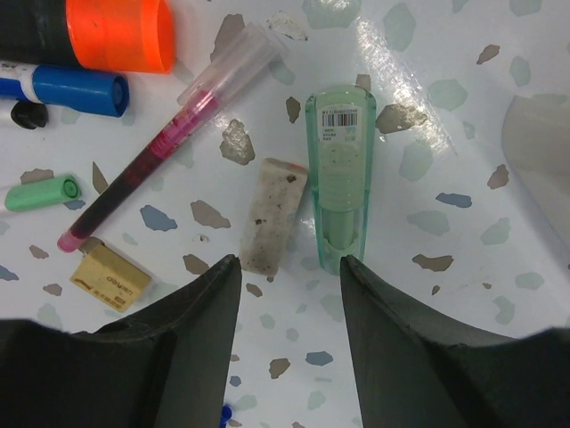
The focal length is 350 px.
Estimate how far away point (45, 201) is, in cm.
16.0
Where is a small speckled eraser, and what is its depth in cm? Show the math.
Position in the image: (281, 180)
Opposite edges: (249, 212), (292, 223)
Size in the image = √((292 − 249)² + (223 − 212)²) = 44 px
True size ≈ 2.0 cm
Distance = focal length × true size / size in the image = 350 × 2.0 / 44 = 15.9 cm
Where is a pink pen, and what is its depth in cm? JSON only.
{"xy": [254, 48], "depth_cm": 13.1}
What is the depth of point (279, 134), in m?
0.149
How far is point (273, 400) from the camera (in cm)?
22.6
